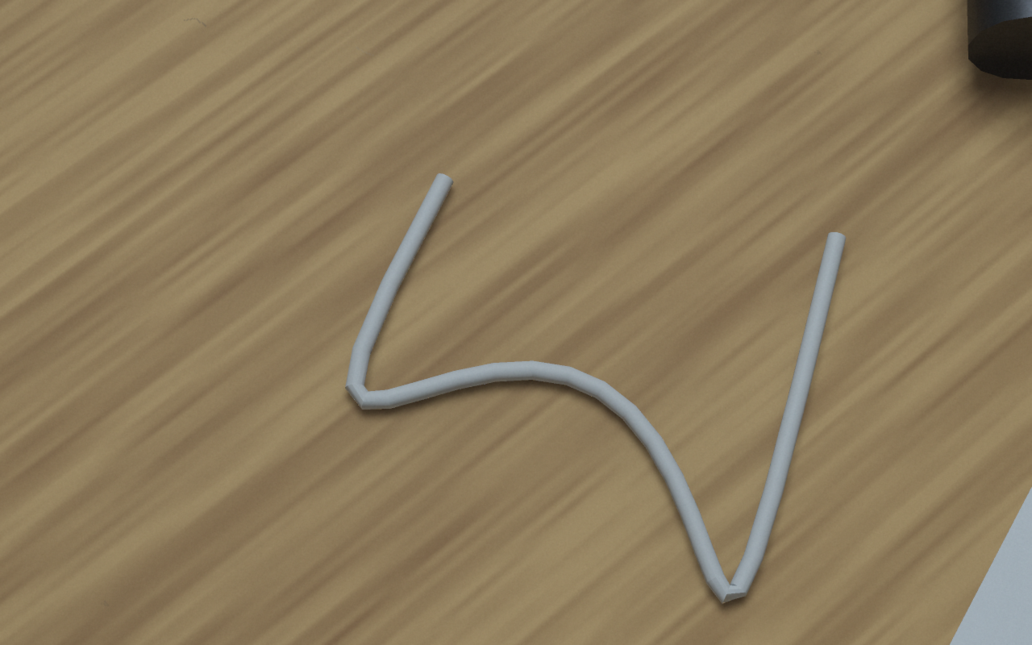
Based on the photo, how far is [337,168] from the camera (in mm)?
436

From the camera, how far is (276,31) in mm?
448

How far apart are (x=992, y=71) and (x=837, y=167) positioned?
42mm

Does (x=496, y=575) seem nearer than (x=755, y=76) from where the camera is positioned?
Yes

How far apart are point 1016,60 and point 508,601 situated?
0.530ft

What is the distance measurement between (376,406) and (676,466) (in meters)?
0.062

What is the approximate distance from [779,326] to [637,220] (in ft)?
0.124

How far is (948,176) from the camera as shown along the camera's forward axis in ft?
1.439

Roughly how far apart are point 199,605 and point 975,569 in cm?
15.4

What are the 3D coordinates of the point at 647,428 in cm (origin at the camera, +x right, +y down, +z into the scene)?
(2.7, 2.1, 41.1)

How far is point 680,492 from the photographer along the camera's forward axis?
1.333 feet

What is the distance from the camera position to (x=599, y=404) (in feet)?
1.368

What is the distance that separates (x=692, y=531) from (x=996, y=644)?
2.49 inches

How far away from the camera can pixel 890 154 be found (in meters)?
0.440

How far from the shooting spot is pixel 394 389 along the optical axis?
16.26 inches

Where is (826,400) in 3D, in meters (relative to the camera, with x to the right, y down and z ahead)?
(0.064, 0.016, 0.419)

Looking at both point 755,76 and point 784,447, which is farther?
point 755,76

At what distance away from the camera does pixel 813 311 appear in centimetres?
42.2

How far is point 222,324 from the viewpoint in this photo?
1.383 feet

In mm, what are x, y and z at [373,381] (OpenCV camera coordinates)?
(-29, 12, 418)
